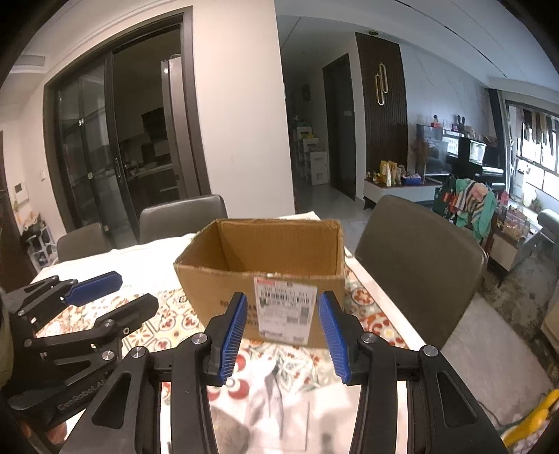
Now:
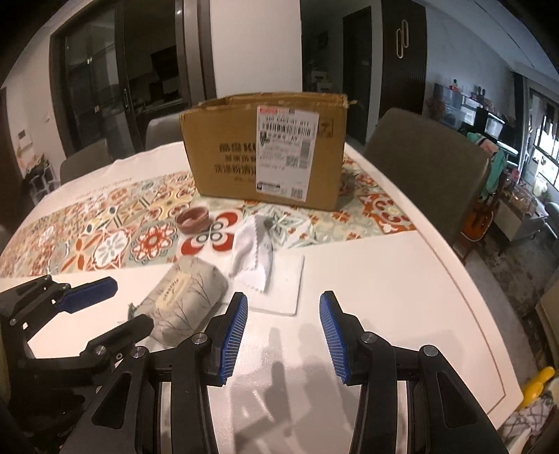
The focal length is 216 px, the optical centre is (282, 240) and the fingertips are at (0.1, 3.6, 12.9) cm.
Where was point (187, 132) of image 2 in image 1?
[185, 285]
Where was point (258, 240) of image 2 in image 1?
[269, 395]
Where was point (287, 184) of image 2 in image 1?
[288, 333]
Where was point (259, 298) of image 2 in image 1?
[275, 441]
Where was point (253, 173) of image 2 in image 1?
[256, 324]
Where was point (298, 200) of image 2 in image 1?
[300, 343]
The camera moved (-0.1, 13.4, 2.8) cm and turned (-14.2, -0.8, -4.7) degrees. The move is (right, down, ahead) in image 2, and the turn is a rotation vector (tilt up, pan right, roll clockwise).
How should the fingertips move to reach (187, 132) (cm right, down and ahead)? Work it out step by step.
Match in image 1: (185, 285)
Lens distortion: too large to triangulate
Depth ≈ 25.8 cm
Right of the camera ≈ -13.5 cm
Down from the camera ≈ -15.3 cm
From the fingertips = (right, down, depth) − fingertips = (-13.5, -15.3, 25.8) − (0.1, 3.6, 12.9) = (-13.6, -18.9, 12.9) cm
Between the fingers? no
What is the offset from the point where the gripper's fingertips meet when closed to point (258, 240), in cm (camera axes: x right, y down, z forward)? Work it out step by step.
Match in image 1: (269, 395)
Lens distortion: too large to triangulate
Depth ≈ 23.0 cm
Right of the camera = (x − centre x) × depth ÷ focal length = (258 − 282) × 23.0 ÷ 216 = -2.6 cm
Down from the camera = (y − centre y) × depth ÷ focal length = (240 − 240) × 23.0 ÷ 216 = 0.0 cm
From the fingertips = (right, down, depth) − fingertips = (-2.6, 0.0, 23.0) − (0.1, 3.6, 12.9) = (-2.7, -3.6, 10.1) cm
Between the fingers? no
